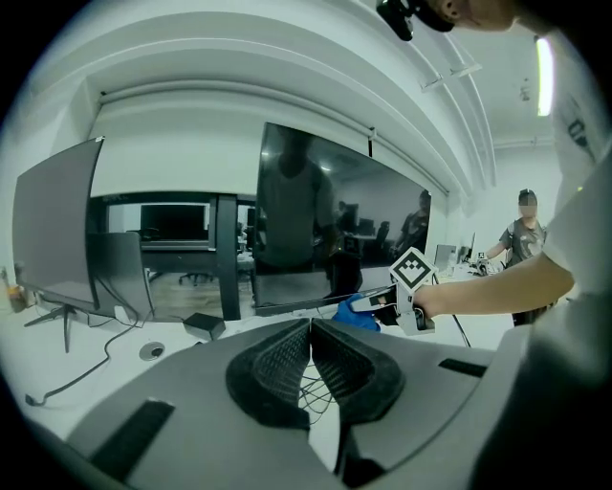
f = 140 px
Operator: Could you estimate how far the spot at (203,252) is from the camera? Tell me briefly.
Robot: The spot at (203,252) has a depth from the camera of 59 cm.
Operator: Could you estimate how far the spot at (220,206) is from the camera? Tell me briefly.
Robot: The spot at (220,206) has a depth from the camera of 57 cm.
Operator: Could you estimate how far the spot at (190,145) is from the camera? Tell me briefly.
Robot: The spot at (190,145) has a depth from the camera of 45 cm.
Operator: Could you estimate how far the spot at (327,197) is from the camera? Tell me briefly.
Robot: The spot at (327,197) has a depth from the camera of 29 cm.
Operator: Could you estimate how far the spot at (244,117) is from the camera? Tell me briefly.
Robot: The spot at (244,117) has a depth from the camera of 53 cm.
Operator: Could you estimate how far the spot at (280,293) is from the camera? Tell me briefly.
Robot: The spot at (280,293) has a depth from the camera of 28 cm.
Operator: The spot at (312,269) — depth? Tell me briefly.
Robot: The spot at (312,269) lies at roughly 30 cm from the camera.
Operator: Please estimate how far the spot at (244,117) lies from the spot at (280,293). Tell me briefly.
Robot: The Euclidean distance from the spot at (244,117) to the spot at (280,293) measures 80 cm.
